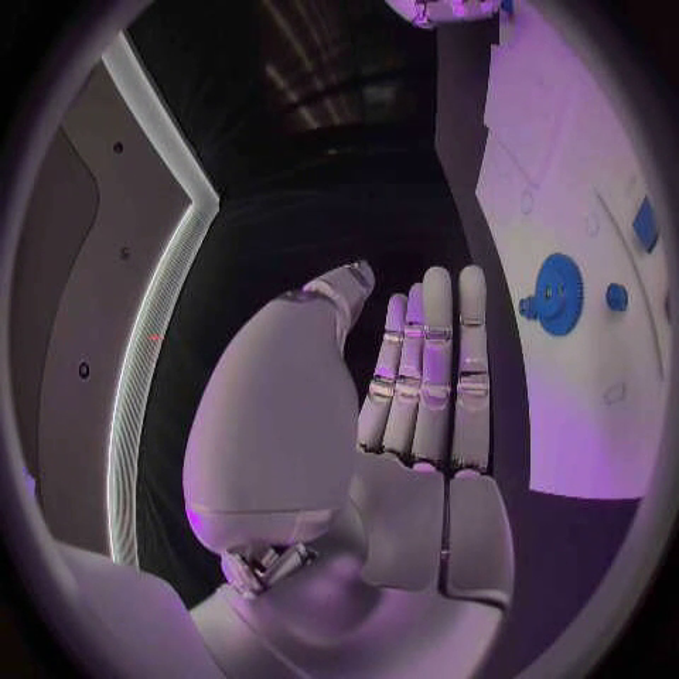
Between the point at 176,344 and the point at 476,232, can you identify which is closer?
the point at 476,232

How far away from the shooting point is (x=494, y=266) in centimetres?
28.0

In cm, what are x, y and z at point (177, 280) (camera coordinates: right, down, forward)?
(-121.2, -35.1, 108.2)

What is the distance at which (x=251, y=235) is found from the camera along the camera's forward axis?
99.6 centimetres

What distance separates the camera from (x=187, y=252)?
115.3 cm

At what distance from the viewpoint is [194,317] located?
95.5 cm

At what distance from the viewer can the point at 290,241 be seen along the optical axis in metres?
0.851

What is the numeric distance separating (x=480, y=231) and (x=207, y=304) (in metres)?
1.238

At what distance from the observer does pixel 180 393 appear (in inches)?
32.33

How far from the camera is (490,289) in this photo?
30.1cm

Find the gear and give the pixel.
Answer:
[558,292]

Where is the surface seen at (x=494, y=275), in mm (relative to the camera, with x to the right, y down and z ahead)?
(281, -96, 281)

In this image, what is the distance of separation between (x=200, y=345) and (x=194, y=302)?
1.058 ft

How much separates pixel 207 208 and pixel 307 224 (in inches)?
47.45

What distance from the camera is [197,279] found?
1084 mm

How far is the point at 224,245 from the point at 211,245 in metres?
0.204
